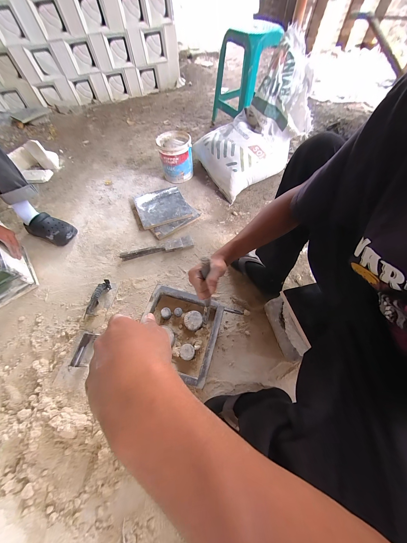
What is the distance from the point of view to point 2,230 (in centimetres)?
68.4

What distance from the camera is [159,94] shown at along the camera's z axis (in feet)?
5.276

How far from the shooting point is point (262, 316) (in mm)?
690

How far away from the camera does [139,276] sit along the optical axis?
0.774 m

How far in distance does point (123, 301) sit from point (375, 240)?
731 mm

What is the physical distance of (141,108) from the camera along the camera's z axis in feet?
4.680

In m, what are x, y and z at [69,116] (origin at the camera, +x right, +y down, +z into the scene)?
(-0.982, -1.127, 1.342)

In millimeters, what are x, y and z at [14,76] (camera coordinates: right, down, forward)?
(-1279, -1310, 1236)

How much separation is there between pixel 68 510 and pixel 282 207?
2.955 ft

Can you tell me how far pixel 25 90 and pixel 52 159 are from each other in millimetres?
809

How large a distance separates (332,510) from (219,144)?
1146 mm

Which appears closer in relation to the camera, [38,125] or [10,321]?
[10,321]

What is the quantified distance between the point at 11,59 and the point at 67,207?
1.174 m

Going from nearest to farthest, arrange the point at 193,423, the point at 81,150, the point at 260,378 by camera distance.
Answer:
the point at 193,423
the point at 260,378
the point at 81,150

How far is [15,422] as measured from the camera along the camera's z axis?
1.645 feet

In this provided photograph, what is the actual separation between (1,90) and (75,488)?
7.465 ft

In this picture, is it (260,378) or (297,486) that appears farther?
(260,378)

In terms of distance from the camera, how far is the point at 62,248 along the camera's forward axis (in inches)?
31.34

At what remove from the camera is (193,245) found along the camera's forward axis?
83.6 cm

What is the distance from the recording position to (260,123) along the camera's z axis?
35.62 inches

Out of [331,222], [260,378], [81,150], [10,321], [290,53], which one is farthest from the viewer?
[81,150]

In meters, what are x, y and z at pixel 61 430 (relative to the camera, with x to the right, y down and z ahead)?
(-0.379, 0.422, 0.476)
